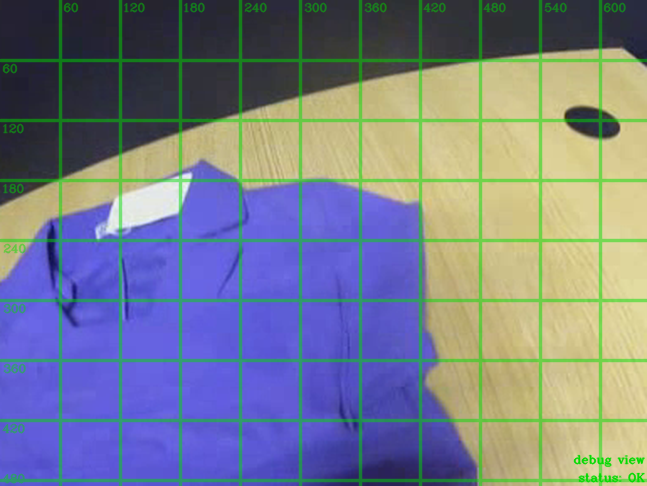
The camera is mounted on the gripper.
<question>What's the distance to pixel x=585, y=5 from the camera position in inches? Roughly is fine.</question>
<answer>19 inches.</answer>
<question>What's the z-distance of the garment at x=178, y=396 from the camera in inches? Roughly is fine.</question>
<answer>13 inches.</answer>
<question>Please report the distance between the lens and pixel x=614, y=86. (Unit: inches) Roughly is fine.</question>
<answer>20 inches.</answer>
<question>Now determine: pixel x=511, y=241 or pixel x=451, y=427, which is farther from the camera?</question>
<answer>Pixel x=511, y=241.</answer>
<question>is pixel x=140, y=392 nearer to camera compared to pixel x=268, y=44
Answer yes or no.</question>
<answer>Yes.</answer>
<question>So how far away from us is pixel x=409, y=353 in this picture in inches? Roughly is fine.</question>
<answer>13 inches.</answer>
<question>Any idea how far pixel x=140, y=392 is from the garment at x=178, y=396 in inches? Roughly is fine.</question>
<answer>1 inch.</answer>
